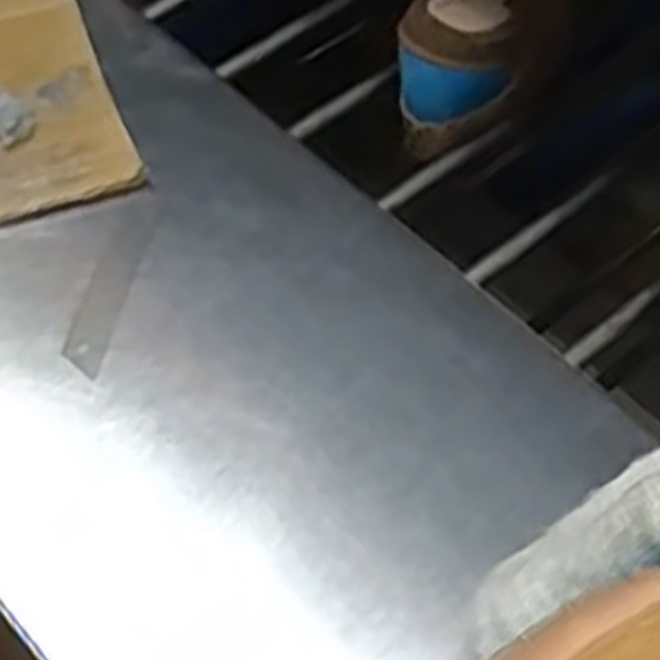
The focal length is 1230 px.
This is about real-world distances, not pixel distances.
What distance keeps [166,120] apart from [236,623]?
25.9 cm

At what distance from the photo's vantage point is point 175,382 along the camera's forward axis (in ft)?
1.646

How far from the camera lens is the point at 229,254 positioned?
1.776ft

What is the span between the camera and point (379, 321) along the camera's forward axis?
1.697 feet

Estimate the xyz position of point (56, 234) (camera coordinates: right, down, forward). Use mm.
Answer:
(-122, -42, 546)

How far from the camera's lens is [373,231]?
0.547 m

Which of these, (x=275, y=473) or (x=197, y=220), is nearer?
(x=275, y=473)

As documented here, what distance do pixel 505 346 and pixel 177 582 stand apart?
0.170 meters

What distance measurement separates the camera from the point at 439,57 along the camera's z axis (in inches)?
23.99

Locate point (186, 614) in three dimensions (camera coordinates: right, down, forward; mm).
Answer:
(-52, 104, 443)

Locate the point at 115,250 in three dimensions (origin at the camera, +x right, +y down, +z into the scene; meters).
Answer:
(-0.095, -0.035, 0.540)

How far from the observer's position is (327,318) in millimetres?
520

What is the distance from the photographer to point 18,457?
479 millimetres

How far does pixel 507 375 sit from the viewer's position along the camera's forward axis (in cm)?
50.5

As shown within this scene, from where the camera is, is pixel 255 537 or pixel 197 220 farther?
pixel 197 220

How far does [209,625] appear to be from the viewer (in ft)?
1.449

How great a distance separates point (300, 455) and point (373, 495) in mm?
33

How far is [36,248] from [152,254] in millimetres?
51

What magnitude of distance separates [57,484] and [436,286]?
181 millimetres

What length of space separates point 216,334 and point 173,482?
72mm
